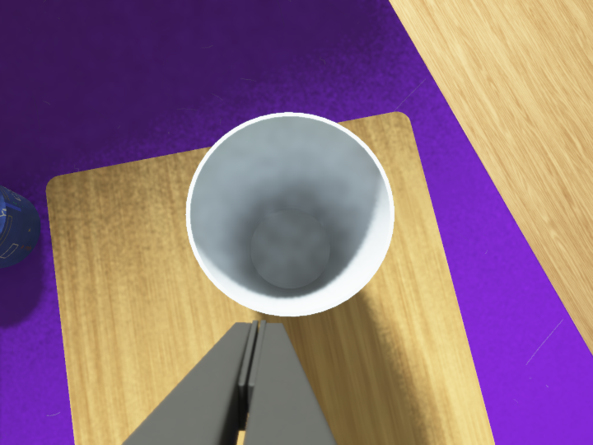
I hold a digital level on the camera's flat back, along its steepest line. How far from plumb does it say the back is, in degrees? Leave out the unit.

79

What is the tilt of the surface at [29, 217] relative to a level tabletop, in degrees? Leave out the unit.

88

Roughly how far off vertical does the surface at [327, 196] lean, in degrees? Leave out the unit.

9

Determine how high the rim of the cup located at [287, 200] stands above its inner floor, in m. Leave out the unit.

0.133

